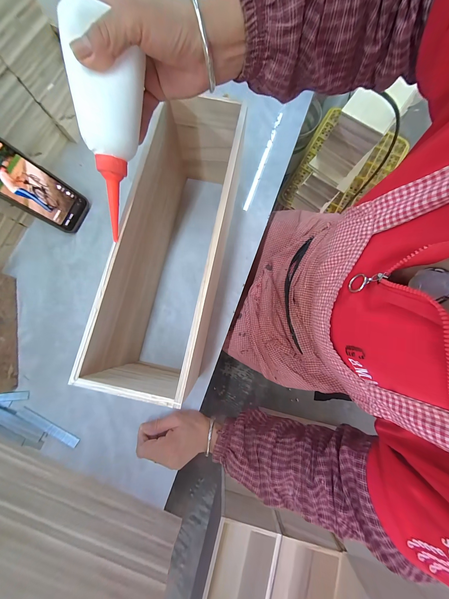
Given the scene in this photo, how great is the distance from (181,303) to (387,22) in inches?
15.75

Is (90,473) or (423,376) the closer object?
(423,376)

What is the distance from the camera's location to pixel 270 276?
0.491 m

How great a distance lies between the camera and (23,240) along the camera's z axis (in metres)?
0.395

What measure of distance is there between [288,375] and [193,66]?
0.476m

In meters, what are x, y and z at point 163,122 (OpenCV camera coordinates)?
(-0.084, -0.244, 0.278)

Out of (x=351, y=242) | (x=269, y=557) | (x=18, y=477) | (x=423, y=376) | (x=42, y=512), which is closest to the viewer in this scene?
(x=423, y=376)

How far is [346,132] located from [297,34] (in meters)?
0.519

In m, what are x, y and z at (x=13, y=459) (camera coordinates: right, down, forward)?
(-0.331, 0.251, 0.317)

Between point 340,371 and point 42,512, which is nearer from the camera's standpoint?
point 340,371

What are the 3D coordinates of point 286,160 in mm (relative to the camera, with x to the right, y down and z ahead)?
(139, -308, 447)

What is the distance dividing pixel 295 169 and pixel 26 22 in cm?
87.4

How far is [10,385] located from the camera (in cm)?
34.4

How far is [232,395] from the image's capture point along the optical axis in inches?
39.83

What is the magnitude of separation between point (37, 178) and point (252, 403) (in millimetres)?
1084

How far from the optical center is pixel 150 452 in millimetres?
291

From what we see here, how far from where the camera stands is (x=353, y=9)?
17.4 centimetres

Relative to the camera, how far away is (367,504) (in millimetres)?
205

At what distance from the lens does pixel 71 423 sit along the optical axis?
34.7cm

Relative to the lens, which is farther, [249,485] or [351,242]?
[249,485]

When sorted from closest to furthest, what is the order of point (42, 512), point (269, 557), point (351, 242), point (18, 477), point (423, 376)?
point (423, 376) < point (351, 242) < point (42, 512) < point (18, 477) < point (269, 557)

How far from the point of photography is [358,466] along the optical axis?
21.9 cm

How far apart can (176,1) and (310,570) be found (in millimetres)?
1337
